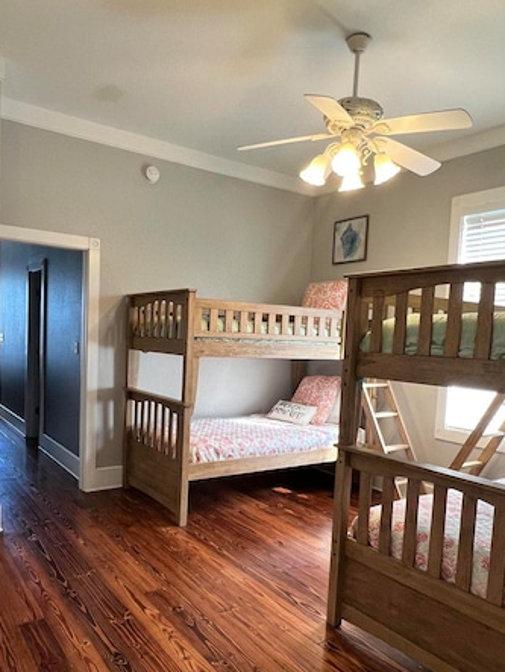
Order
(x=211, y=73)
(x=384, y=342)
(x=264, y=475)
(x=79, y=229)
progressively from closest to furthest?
(x=384, y=342), (x=211, y=73), (x=79, y=229), (x=264, y=475)

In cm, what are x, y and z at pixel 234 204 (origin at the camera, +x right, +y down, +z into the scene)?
(-19, -117, 485)

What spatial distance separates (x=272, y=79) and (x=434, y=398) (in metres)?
2.57

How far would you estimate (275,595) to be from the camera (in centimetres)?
252

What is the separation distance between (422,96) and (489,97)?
0.41 metres

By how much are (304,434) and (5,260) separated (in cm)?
444

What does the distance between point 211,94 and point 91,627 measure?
3138mm

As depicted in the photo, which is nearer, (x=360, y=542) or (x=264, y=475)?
(x=360, y=542)

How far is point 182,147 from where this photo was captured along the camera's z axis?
14.6ft

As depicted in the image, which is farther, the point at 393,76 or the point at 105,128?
the point at 105,128

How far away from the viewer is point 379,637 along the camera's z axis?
205 centimetres

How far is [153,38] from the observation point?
2.83 m

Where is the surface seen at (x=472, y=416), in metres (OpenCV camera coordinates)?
(1.62, 0.62, 3.95)

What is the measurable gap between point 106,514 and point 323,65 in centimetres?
312

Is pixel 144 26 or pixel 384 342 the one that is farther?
pixel 144 26

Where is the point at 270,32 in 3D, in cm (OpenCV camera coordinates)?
(8, -150, 276)

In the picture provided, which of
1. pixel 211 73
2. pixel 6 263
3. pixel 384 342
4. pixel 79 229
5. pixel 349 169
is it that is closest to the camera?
pixel 384 342

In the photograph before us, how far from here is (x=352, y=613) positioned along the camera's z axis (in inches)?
86.4

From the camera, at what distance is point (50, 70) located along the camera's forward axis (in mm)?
3187

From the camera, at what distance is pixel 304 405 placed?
477 centimetres

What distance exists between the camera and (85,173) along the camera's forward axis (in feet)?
13.0

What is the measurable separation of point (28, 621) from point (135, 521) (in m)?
1.29

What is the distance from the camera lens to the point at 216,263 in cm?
475
